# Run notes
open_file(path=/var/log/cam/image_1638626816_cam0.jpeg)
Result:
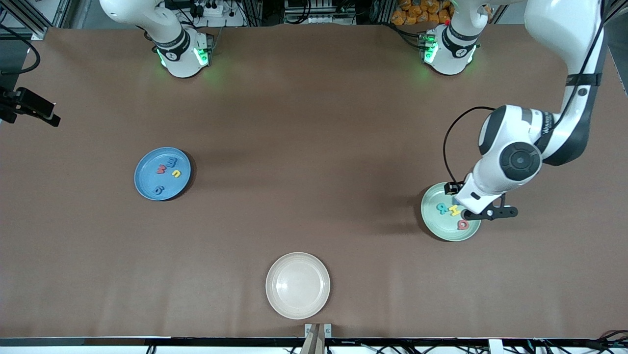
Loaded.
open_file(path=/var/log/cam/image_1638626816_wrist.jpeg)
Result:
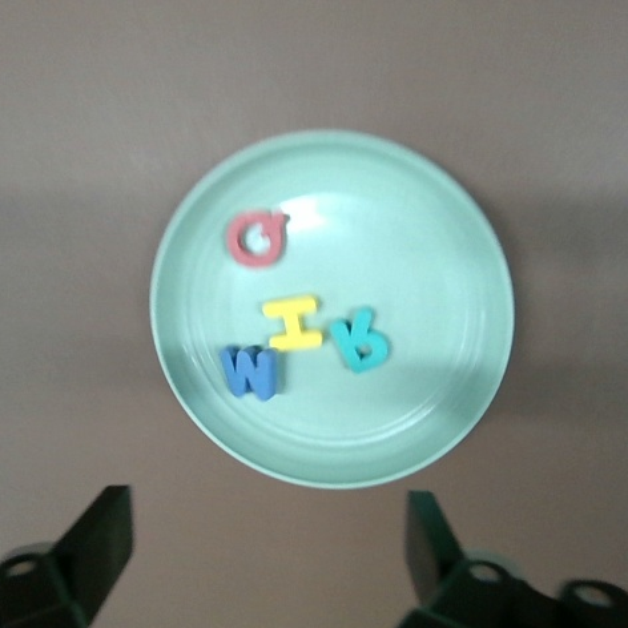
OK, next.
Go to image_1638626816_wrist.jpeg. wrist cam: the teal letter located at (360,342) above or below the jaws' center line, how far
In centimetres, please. The teal letter located at (360,342) is 4.1 cm up.
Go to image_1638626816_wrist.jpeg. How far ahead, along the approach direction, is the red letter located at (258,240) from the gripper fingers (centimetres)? 14.2 cm.
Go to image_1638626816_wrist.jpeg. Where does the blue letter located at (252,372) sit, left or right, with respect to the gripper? Hmm, left.
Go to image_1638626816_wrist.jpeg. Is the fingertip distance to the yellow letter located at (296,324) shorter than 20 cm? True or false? True
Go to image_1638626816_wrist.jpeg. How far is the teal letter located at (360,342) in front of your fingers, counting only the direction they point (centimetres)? About 13.2 cm, forward only.
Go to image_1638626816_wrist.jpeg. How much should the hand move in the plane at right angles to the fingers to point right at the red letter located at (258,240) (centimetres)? 1.5 cm to the left and 9.9 cm up to line up with the red letter located at (258,240).
